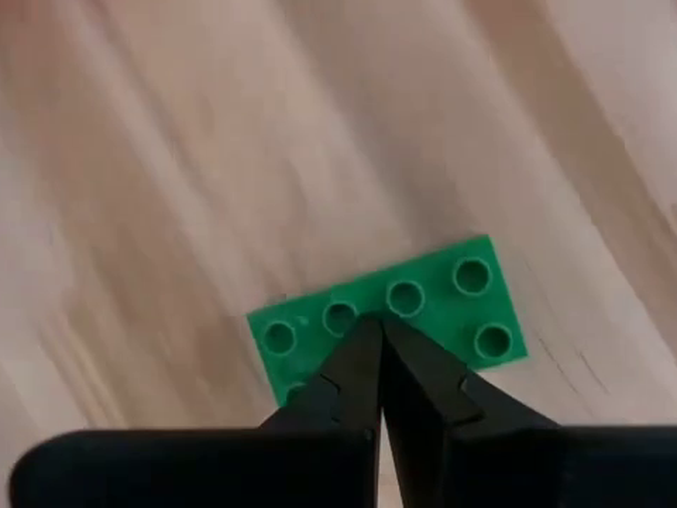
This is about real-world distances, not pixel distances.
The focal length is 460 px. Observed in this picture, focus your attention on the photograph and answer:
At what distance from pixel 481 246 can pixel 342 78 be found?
6.1cm

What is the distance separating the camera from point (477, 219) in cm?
12.7

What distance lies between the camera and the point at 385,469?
135mm

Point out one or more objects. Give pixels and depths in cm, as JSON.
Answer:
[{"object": "flat green block", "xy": [444, 304], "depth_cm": 12.5}]

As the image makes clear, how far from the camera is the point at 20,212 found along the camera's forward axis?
0.143 m

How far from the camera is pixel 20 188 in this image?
0.143 metres

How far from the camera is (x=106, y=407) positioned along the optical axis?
0.146 meters

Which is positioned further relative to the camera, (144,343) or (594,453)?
(144,343)

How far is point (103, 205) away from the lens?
0.140 meters

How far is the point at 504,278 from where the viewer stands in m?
0.124

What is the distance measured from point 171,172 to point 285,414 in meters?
0.098

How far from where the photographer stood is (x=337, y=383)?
71 mm

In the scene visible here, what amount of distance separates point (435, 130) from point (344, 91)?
28mm

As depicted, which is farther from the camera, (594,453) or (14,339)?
(14,339)

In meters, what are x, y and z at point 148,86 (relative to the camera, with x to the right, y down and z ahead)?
(-0.056, -0.050, 0.135)

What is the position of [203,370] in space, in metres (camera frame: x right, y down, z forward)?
(-0.041, 0.036, 0.140)

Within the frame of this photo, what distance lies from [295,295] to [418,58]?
75 mm
